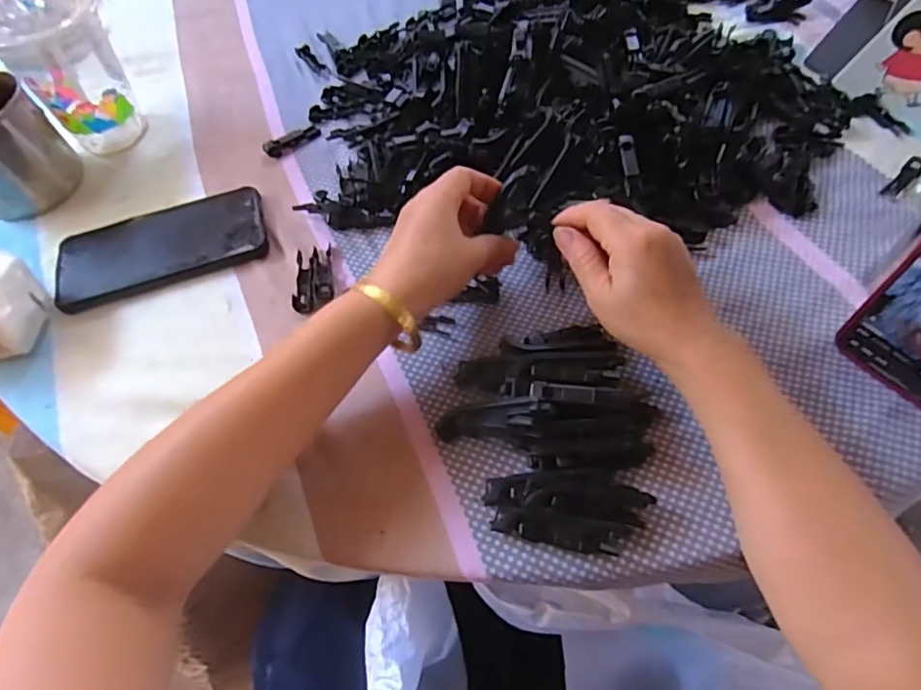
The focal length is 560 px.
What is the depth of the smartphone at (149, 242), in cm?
46.1
